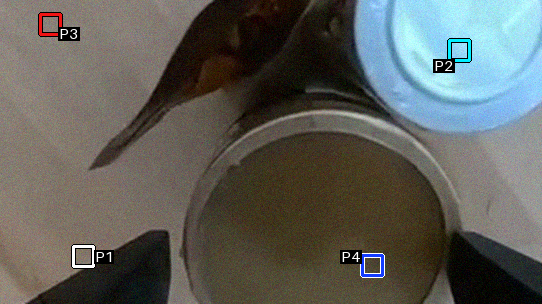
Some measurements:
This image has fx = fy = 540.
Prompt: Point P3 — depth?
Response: Point P3 has a depth from the camera of 20.9 cm.

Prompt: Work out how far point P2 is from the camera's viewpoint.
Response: The photo places point P2 at a depth of 10.4 cm.

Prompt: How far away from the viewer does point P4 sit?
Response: The z-distance from the camera to point P4 is 11.1 cm.

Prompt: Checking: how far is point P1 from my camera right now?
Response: The range from the camera to point P1 is 23.3 cm.

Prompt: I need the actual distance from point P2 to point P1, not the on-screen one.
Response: Taking depth into account, point P2 and point P1 are 18.7 cm apart.

